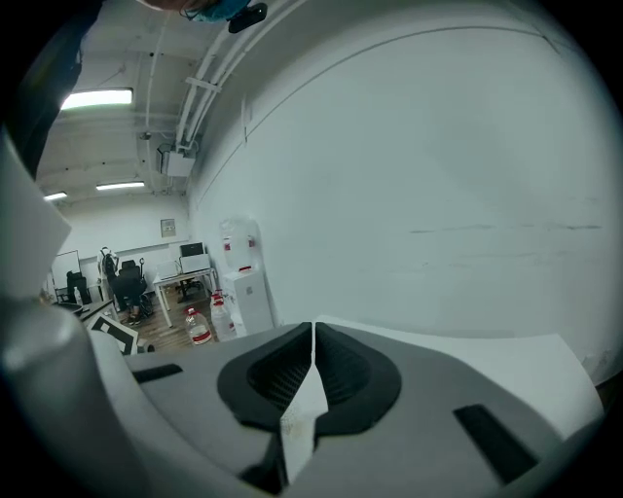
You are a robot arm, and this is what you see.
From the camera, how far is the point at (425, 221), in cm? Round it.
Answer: Approximately 48 centimetres.
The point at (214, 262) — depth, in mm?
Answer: Approximately 2342 millimetres.
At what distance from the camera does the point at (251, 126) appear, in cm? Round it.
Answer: Approximately 109 centimetres.
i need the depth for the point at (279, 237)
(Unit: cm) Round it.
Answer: Approximately 104 centimetres.
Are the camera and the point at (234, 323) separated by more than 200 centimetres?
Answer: Nope.
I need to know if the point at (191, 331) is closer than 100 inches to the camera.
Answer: Yep.
